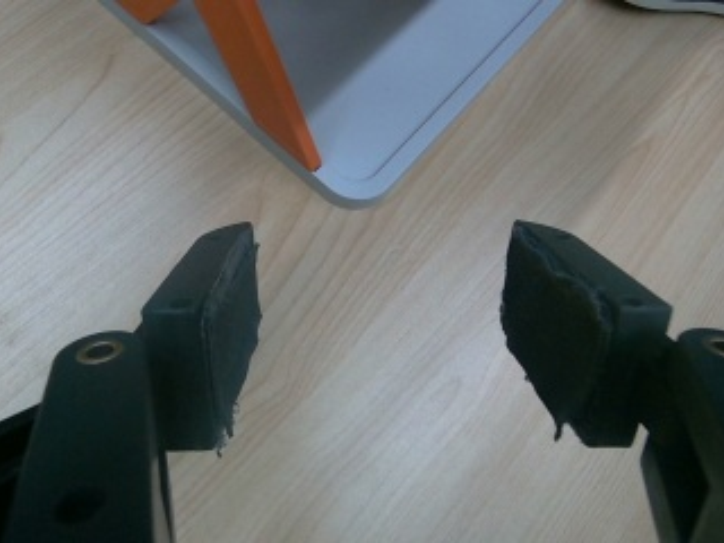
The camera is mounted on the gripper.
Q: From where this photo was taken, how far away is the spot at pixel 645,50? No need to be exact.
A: 317 millimetres.
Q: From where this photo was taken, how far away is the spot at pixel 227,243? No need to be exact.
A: 99 millimetres.
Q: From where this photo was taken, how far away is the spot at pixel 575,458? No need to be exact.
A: 235 millimetres.
